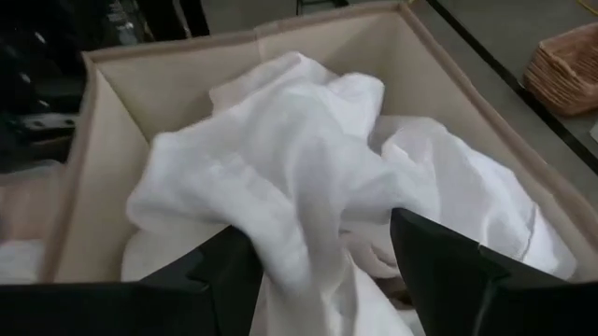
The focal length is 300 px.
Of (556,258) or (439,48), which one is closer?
(556,258)

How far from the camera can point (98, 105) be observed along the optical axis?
0.219m

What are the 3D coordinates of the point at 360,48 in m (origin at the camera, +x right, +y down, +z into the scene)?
(0.057, -0.115, 0.288)

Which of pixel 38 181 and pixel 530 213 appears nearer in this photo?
pixel 530 213

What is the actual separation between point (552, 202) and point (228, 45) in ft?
0.791

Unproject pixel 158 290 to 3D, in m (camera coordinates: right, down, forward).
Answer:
(-0.019, 0.016, 0.040)

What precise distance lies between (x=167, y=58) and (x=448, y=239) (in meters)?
0.243

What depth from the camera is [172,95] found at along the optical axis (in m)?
0.267

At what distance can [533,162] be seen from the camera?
16.9 centimetres

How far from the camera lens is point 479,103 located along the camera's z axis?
0.199 metres

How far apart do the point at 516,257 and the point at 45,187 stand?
0.505m

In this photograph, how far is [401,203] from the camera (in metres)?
0.114

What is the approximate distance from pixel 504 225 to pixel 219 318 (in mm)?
141

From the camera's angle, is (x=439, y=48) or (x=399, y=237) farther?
(x=439, y=48)

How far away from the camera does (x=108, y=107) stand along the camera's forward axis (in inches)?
9.26

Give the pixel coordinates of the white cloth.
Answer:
(308, 271)

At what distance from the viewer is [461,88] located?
0.213 m

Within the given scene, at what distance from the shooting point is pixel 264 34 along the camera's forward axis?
24.8cm
